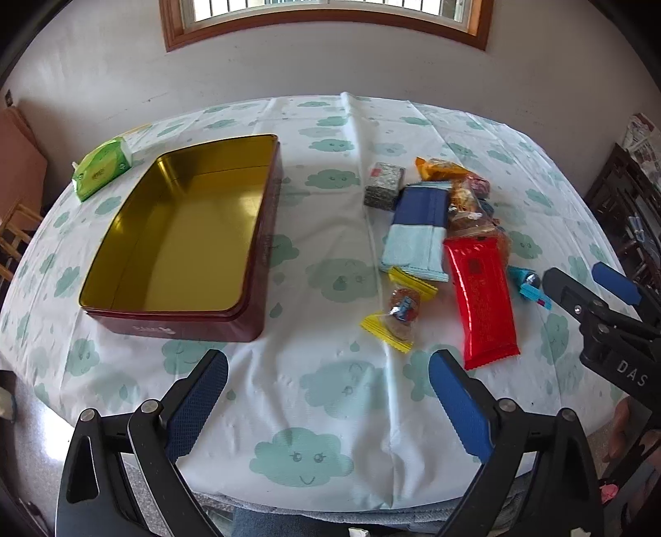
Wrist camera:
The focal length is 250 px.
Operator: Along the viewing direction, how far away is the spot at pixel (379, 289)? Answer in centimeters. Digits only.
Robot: 21.3
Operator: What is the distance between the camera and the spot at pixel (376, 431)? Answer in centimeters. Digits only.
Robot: 15.1
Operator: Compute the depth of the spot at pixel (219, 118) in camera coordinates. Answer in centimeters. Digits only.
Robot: 43.3
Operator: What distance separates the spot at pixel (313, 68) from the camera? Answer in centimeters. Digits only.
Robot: 86.3
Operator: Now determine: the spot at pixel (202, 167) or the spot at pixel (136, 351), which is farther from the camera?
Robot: spot at pixel (202, 167)
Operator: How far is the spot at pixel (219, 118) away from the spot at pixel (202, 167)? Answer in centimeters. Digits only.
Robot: 25.0
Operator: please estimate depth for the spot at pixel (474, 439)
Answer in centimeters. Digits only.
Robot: 6.2
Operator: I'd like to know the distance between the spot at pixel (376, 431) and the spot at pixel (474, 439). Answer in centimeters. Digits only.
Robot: 10.4
